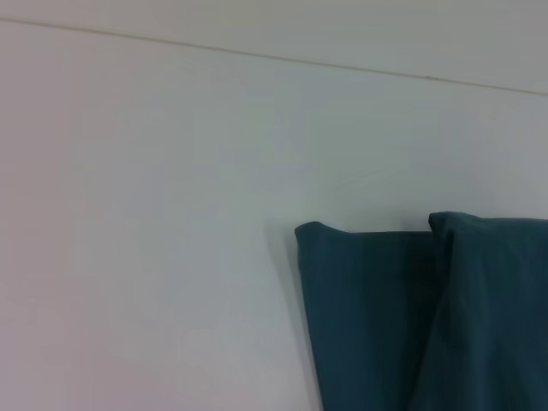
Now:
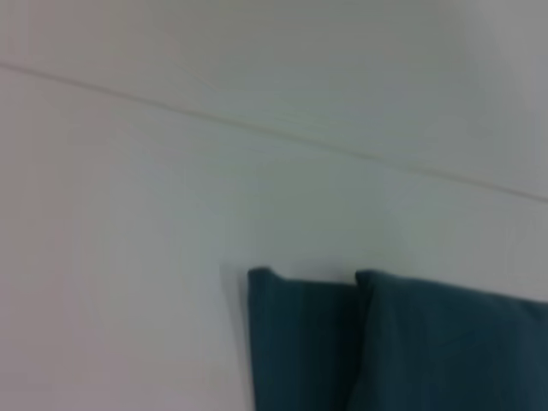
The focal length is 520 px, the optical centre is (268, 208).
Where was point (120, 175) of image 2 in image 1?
[138, 132]
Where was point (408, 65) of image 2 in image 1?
out of view
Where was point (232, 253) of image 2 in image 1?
[275, 208]
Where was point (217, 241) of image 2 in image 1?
[256, 196]
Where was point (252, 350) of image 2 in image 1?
[307, 319]
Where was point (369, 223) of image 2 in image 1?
[437, 158]
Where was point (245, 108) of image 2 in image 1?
[277, 40]
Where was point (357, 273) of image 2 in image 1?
[430, 218]
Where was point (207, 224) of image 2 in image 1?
[243, 178]
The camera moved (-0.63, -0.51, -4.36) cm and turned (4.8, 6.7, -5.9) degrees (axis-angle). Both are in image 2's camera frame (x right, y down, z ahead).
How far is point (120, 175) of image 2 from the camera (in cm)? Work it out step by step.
In image 1: (138, 132)
Lens distortion: small
Corrected for the turn = (138, 132) rotated by (-4.8, -6.7, 5.9) degrees = (79, 158)
Disparity in x = 79 - 120 = -41 px
Pixels from centre = 79 - 268 = -189 px
Depth = (focal length · move right - pixels from centre · move ahead) / disparity = (520 · (-0.63) - (-189) · (-4.36)) / (-41) = (-327.6 - 824.04) / (-41) = -1151.64 / (-41) = 28.1 cm
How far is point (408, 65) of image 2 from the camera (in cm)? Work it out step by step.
In image 1: out of view, so can't triangulate
Depth by eye ≈ 50.8 cm
